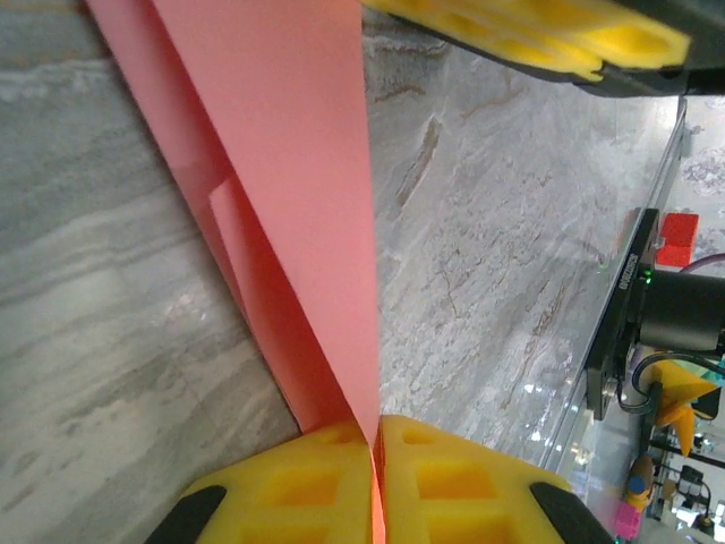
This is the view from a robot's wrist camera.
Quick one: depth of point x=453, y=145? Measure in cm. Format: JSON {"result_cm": 11.4}
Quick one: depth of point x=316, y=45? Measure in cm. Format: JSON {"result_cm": 6.7}
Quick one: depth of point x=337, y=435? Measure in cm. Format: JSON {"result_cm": 8.1}
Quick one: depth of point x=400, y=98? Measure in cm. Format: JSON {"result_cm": 9.4}
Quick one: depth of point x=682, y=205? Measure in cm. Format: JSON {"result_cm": 56.9}
